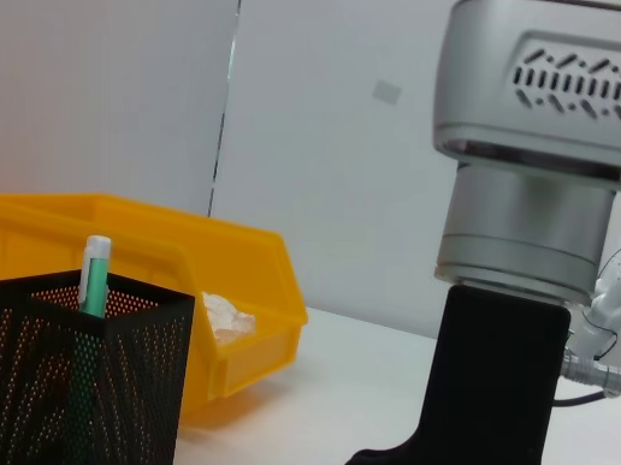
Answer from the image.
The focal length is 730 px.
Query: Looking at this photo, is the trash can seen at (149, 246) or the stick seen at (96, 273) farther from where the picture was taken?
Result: trash can
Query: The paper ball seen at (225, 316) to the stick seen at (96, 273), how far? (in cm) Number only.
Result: 16.1
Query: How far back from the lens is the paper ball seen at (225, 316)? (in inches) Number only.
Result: 20.7
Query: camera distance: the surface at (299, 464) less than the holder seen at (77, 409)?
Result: nope
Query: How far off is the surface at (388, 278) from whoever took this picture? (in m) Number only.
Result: 0.846
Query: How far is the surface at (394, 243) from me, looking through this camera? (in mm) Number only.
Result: 840
